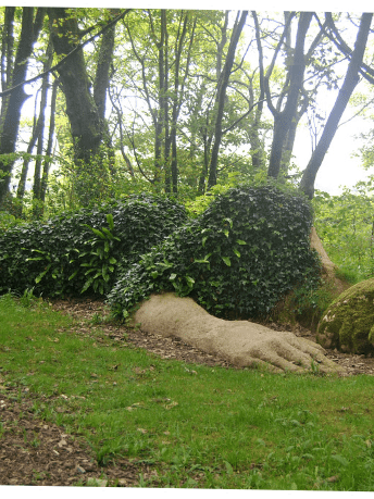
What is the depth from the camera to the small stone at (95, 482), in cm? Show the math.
Edges: (86, 481), (107, 483)
Actual size parallel to the image plane ≈ 14.5 cm
Size in pixels = sqrt((107 - 86)^2 + (483 - 481)^2) = 21 px
Focal length ≈ 450 px
Distance = focal length * actual size / size in pixels = 450 * 14.5 / 21 = 310.7 cm
